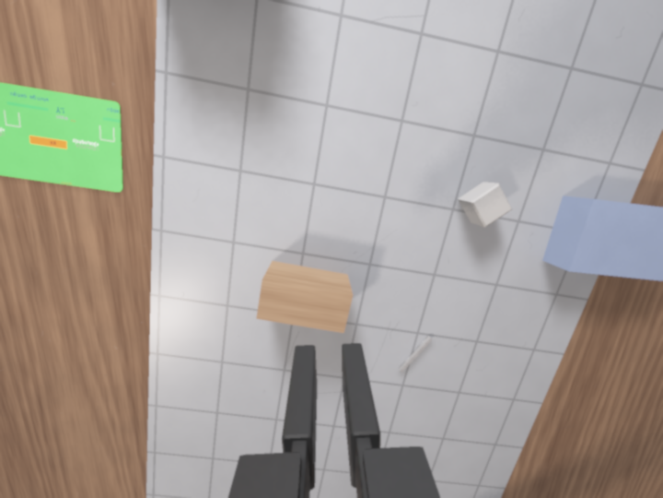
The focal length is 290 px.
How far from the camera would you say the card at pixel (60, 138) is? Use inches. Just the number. 7
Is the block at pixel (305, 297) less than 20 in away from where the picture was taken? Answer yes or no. Yes.
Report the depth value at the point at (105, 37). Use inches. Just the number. 7
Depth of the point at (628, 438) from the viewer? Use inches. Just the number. 10
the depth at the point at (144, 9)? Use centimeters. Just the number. 16
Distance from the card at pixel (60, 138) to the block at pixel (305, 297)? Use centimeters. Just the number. 18
